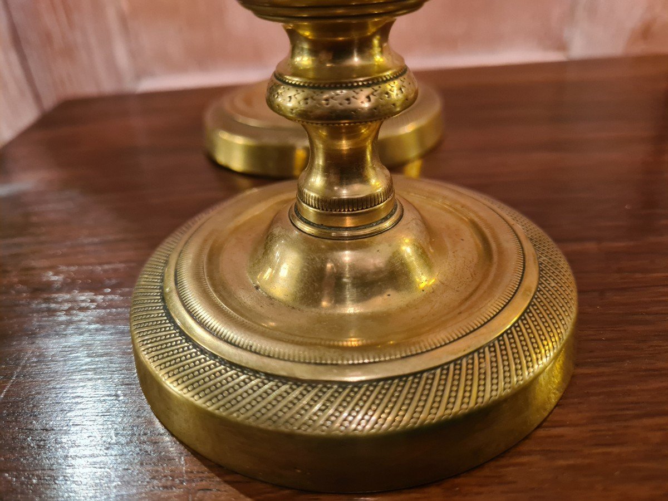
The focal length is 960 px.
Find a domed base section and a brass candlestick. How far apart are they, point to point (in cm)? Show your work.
Domed base section: pixel (354, 340), depth ≈ 28.0 cm
Brass candlestick: pixel (288, 140), depth ≈ 45.6 cm
Offset in the image plane ≈ 8.3 cm
Depth offset = 45.6 − 28.0 = 17.6 cm
Total distance = √(offset in the image plane² + depth offset²) = √(8.3² + 17.6²) = 19.5 cm
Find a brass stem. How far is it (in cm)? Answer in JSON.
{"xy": [341, 120], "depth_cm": 27.6}
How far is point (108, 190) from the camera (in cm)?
46.4
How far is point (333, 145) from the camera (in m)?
0.297
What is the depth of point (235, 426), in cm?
26.8
